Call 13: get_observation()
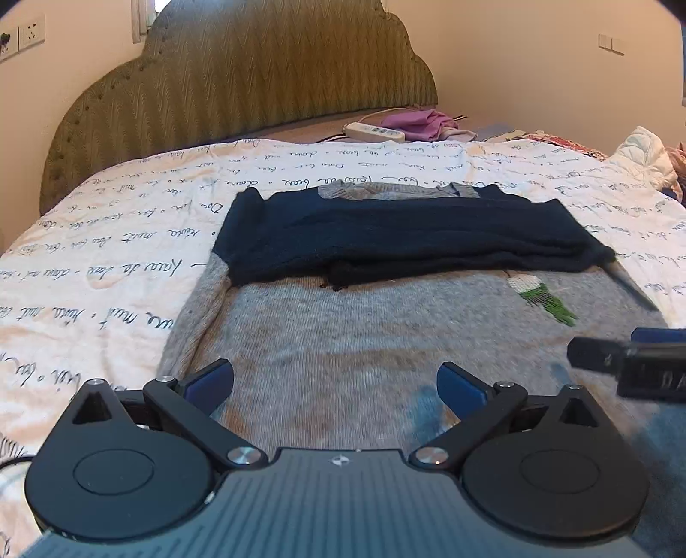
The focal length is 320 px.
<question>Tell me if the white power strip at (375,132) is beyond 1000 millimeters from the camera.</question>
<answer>No.</answer>
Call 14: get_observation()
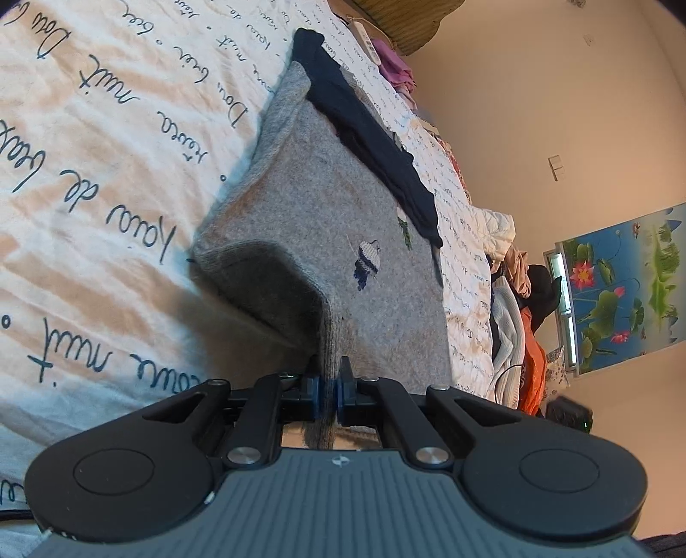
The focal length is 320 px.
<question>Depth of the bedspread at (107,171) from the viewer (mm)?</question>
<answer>111 millimeters.</answer>
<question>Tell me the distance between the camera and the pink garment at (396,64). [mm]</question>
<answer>868 millimeters.</answer>
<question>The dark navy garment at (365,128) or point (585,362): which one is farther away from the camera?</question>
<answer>Point (585,362).</answer>
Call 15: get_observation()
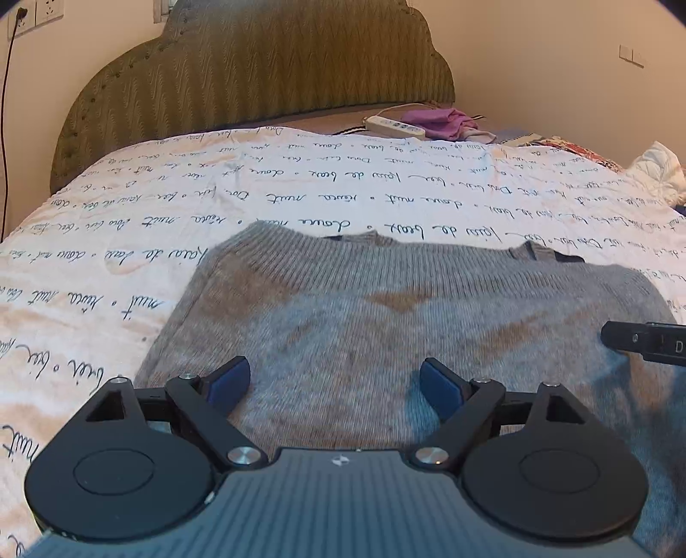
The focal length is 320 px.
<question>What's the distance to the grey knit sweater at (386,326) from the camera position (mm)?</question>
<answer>168 millimeters.</answer>
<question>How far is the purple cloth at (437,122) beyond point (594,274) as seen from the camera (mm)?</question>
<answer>593 millimeters.</answer>
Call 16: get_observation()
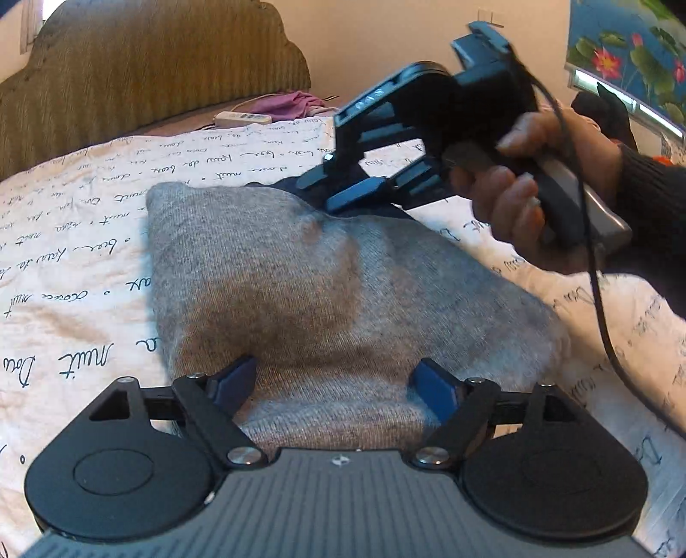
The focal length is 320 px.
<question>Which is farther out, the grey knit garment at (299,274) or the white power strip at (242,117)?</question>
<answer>The white power strip.</answer>
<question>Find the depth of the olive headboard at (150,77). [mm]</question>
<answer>778 millimeters.</answer>
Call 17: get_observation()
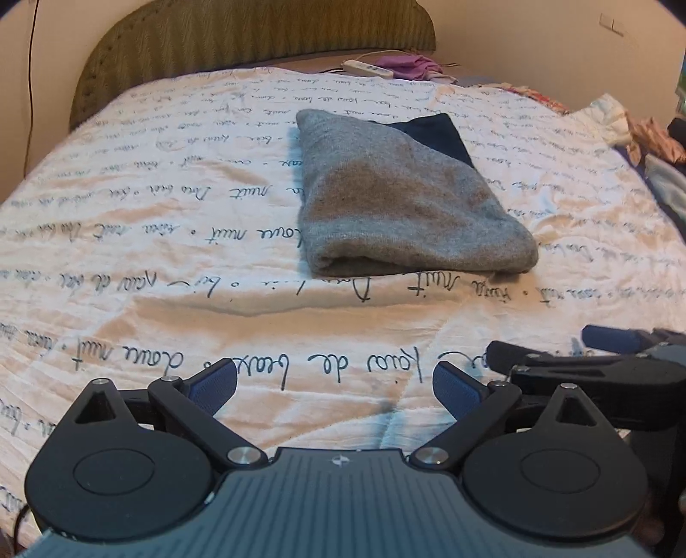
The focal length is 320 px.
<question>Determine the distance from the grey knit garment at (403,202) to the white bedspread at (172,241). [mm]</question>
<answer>204 millimeters.</answer>
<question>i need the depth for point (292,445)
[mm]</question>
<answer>155 millimeters.</answer>
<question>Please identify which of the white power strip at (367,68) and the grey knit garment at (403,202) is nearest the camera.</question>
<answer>The grey knit garment.</answer>
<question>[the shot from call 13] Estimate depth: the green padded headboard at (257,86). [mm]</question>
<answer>891 millimeters.</answer>
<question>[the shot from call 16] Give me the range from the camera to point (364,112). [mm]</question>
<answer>176 millimeters.</answer>
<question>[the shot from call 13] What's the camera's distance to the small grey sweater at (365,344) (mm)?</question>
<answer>181 millimeters.</answer>
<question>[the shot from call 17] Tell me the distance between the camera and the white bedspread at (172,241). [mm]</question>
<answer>246 millimeters.</answer>
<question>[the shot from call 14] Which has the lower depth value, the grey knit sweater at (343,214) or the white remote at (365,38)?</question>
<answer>The grey knit sweater.</answer>
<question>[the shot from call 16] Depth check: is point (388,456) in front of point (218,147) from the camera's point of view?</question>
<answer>Yes.</answer>
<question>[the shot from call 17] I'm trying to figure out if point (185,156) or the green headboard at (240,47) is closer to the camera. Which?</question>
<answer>Point (185,156).</answer>
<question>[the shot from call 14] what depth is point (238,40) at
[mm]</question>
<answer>213 millimeters.</answer>
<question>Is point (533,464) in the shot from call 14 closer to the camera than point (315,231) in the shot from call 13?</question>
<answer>Yes.</answer>
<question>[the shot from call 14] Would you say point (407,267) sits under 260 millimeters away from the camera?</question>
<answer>No.</answer>
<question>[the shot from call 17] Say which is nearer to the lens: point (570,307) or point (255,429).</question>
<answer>Point (255,429).</answer>
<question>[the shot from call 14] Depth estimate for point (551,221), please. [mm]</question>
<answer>1887 millimeters.</answer>
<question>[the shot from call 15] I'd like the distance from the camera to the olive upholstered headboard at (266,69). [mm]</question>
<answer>830 millimeters.</answer>
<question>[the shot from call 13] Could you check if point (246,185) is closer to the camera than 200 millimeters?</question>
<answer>No.</answer>
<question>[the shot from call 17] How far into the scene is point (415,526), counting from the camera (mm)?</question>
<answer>41 millimeters.</answer>
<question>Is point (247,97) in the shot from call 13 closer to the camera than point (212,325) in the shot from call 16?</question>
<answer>No.</answer>
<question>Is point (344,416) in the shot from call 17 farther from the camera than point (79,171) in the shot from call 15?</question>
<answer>No.</answer>
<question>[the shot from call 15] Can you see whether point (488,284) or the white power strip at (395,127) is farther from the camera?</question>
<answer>The white power strip at (395,127).</answer>
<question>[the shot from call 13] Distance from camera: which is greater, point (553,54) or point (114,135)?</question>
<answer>Point (553,54).</answer>
